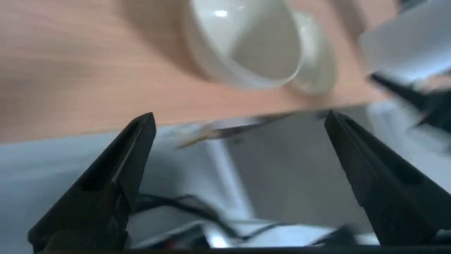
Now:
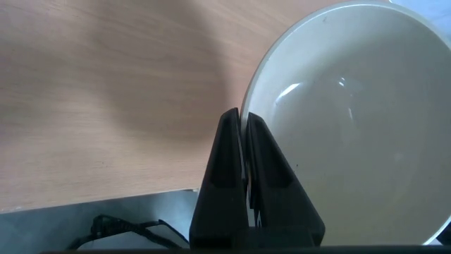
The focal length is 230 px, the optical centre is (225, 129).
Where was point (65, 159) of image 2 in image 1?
[122, 95]
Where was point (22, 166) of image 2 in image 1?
[99, 99]
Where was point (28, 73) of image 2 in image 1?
[89, 41]
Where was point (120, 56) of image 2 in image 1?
[143, 26]
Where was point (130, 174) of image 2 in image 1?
[166, 106]
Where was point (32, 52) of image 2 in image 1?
[88, 28]
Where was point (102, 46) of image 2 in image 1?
[130, 19]
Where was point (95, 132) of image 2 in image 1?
[137, 78]
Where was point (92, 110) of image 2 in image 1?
[132, 63]
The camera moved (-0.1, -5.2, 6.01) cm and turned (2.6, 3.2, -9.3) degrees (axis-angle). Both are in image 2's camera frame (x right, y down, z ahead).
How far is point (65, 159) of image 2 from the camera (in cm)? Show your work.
Same point in image 1: (122, 95)
Lens distortion: small
Without the rotation = (122, 95) rotated by (-2.6, -3.2, 9.3) degrees = (113, 87)
Shift in y = 87 − 159 = -72 px
Pixels from centre = 87 − 129 = -42 px
Depth = (focal length × move down − pixels from centre × move ahead) / shift = (230 × (-5.2) − (-42) × 6.01) / (-72) = (-1196 − (-252.42)) / (-72) = -943.58 / (-72) = 13.1 cm
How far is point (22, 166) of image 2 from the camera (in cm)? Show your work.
Same point in image 1: (99, 99)
Lens distortion: too large to triangulate
Depth ≈ 11.8 cm
